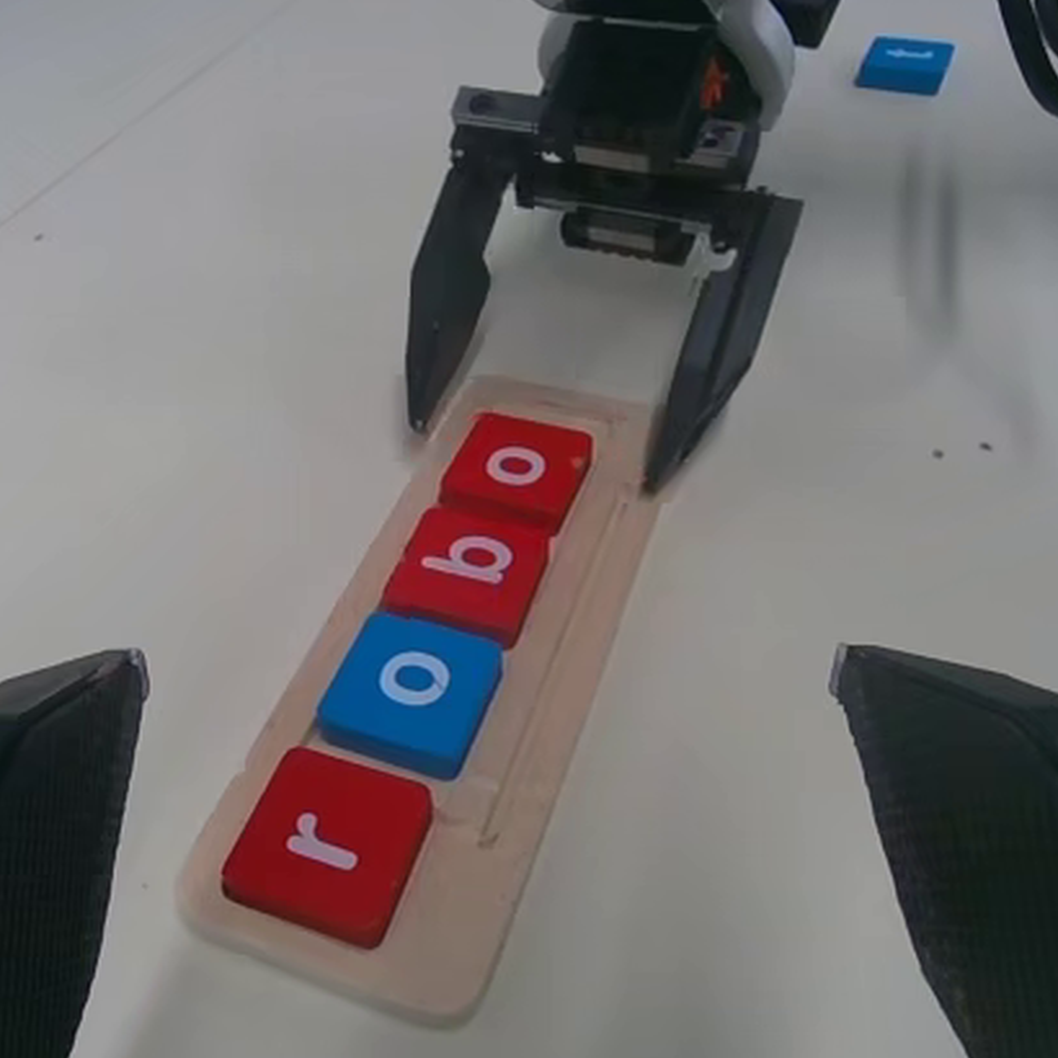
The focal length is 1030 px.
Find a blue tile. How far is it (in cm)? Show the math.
Position in the image: (904, 63)
Edges: (862, 61), (949, 69)
Span in pixels = sqrt((949 - 862)^2 + (69 - 61)^2) = 87 px
Physical span: about 3.2 cm
Distance from the camera = focal length * physical span / span in pixels = 1030 * 3.2 / 87 = 37.9 cm
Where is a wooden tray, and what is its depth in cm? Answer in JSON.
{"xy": [576, 625], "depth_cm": 22.2}
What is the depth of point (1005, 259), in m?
0.311
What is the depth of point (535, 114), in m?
0.254
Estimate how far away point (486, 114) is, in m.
0.260
